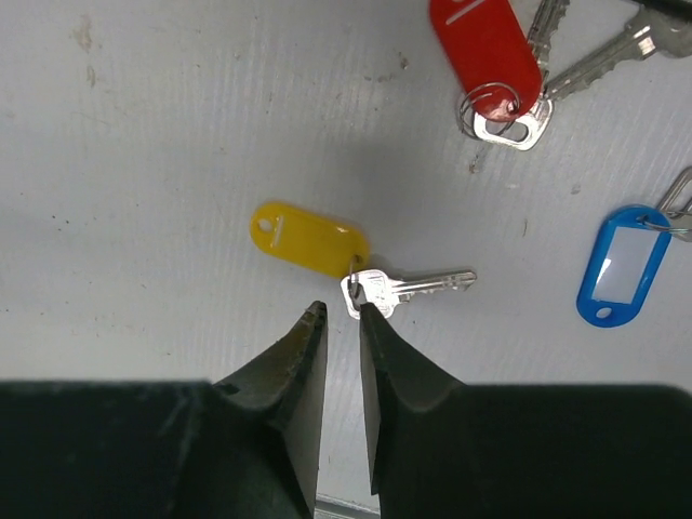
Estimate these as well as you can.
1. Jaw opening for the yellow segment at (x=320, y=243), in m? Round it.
about 0.02 m
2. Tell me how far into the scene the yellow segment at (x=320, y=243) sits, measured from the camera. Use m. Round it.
about 0.17 m
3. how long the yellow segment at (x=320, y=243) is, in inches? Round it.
about 2 in
